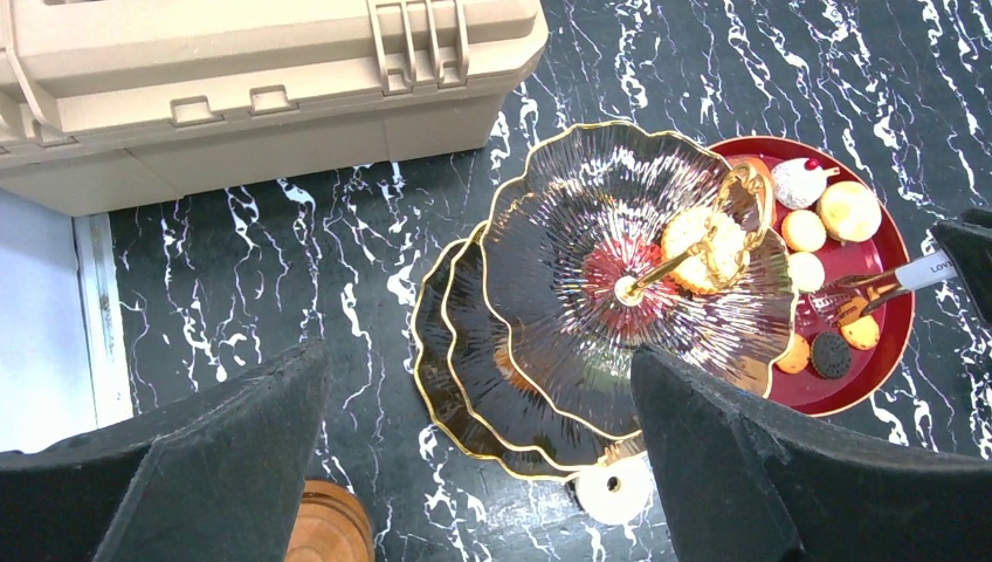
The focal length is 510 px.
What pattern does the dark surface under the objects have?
It has a marble-like pattern of white veins and streaks on a dark background.
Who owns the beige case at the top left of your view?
I can't tell who owns the beige case from this photo.
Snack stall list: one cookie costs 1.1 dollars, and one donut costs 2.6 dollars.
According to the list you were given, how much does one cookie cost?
1.1 dollars
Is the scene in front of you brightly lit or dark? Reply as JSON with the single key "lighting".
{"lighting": "brightly lit"}
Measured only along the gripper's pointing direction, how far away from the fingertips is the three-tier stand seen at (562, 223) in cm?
10.9cm
